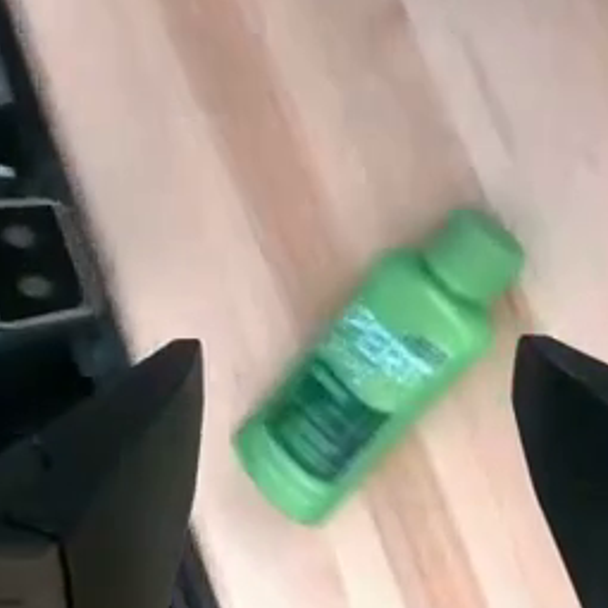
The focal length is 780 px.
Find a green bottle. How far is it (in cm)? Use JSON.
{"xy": [408, 337], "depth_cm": 19.3}
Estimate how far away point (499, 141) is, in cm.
20.4
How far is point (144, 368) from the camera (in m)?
0.095
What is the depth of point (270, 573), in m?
0.252
